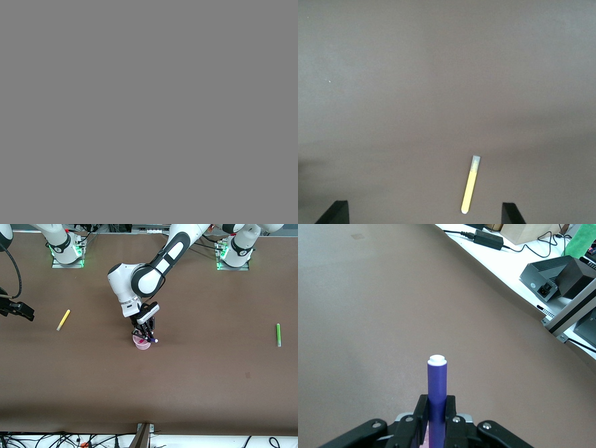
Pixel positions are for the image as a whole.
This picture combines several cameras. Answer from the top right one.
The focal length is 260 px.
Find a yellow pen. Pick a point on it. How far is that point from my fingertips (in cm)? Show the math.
Where the fingertips would meet: at (427, 208), depth ≈ 16.4 cm
Yellow pen: at (469, 183), depth ≈ 57.4 cm
Forward = object depth − fingertip depth = 57.4 − 16.4 = 41.0 cm
Right of the fingertips ≈ 6.6 cm
Down from the fingertips ≈ 9.6 cm
Distance = √(forward² + right² + down²) = √(41.0² + 6.6² + 9.6²) = 42.6 cm
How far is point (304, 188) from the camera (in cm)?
57.2
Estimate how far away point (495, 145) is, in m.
0.57
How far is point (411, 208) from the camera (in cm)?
58.2
